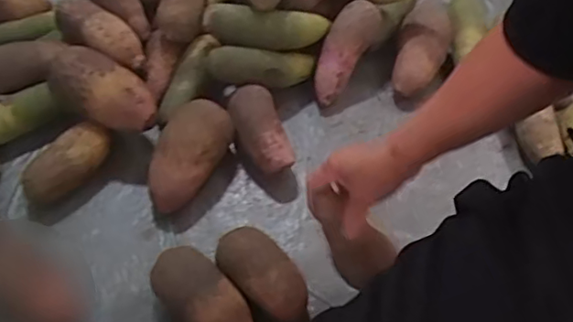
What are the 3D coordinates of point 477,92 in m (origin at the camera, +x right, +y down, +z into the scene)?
(0.154, -0.055, 0.469)

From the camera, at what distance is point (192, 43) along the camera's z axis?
89.4cm

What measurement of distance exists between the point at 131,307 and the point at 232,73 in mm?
355

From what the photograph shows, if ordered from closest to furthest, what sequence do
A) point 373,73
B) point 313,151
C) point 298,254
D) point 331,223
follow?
point 331,223
point 298,254
point 313,151
point 373,73

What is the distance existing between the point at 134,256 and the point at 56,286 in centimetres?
9.9

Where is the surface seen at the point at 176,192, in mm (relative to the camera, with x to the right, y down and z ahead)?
(-146, 42, 770)

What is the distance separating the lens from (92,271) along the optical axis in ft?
2.376

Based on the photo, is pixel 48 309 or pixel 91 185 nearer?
pixel 48 309

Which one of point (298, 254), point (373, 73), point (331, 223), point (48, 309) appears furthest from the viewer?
point (373, 73)

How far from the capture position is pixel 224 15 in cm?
84.1

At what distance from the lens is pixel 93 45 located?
852 mm

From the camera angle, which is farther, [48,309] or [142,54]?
[142,54]

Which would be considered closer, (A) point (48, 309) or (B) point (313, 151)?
(A) point (48, 309)

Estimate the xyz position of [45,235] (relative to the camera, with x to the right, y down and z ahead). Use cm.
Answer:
(-30.5, 9.5, 73.9)

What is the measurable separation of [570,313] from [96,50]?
715 mm

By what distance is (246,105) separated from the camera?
847 millimetres

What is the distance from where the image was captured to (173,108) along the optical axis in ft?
2.762

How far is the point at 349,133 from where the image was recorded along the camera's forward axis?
0.890 m

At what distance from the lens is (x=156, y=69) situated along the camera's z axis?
89.3cm

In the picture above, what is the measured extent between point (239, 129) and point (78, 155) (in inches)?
8.84

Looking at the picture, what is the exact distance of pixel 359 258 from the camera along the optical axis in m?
0.619

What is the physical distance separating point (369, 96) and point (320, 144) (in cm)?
12.0
